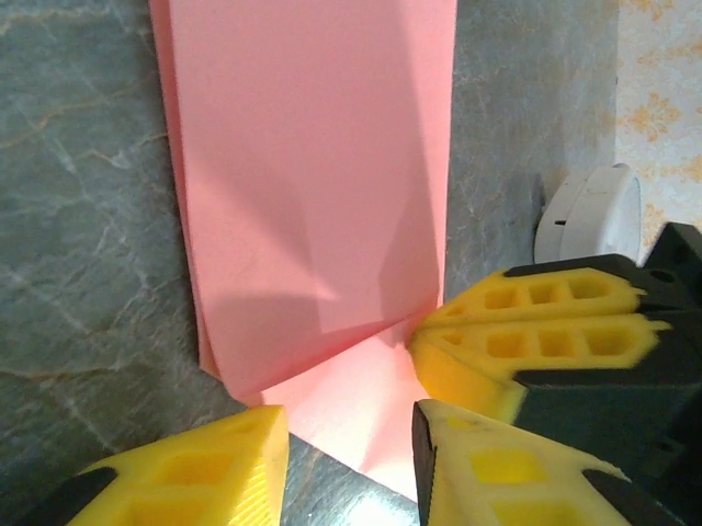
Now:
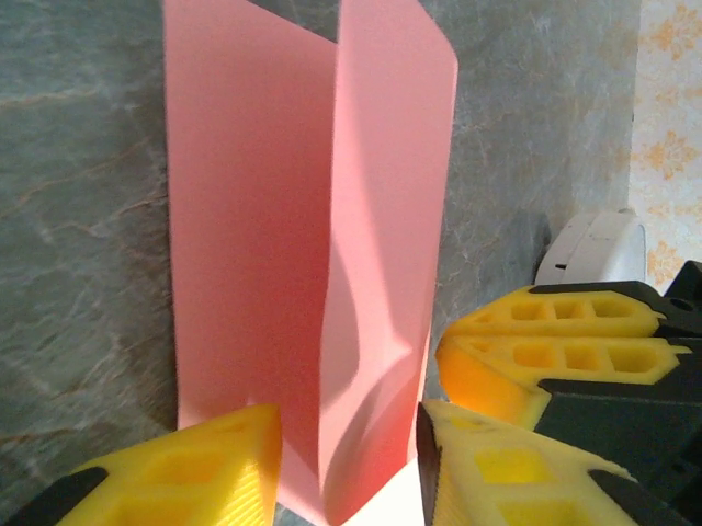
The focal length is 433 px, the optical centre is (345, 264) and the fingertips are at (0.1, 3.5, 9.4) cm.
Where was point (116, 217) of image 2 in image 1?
[137, 149]
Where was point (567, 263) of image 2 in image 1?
[566, 219]
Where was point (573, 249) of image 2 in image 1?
[571, 205]
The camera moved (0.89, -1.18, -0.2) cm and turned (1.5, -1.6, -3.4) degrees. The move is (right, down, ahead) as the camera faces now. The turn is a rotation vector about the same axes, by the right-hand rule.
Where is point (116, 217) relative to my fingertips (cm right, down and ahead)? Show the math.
In image 1: (137, 149)
Lens distortion: small
Corrected for the turn = (137, 149) rotated by (-1.5, 1.6, 3.4) degrees = (160, 151)
Shift in y = 151 - 217 = -66 px
Pixels from centre = 151 - 264 = -113 px
Depth = (focal length * move down - pixels from centre * move ahead) / shift = (433 * (-1.18) - (-113) * (-0.2)) / (-66) = (-510.94 - 22.6) / (-66) = -533.54 / (-66) = 8.1 cm
Right of the camera = (x - centre x) * depth / focal length = (116 - 345) * 8.1 / 433 = -4.3 cm
Down from the camera = (y - centre y) * depth / focal length = (217 - 264) * 8.1 / 433 = -0.9 cm
From the fingertips = (right, down, depth) - fingertips = (-4.3, -0.9, 8.1) - (0.1, 3.5, 9.4) = (-4.4, -4.4, -1.3) cm
Would closing now pinch that exact spot? no
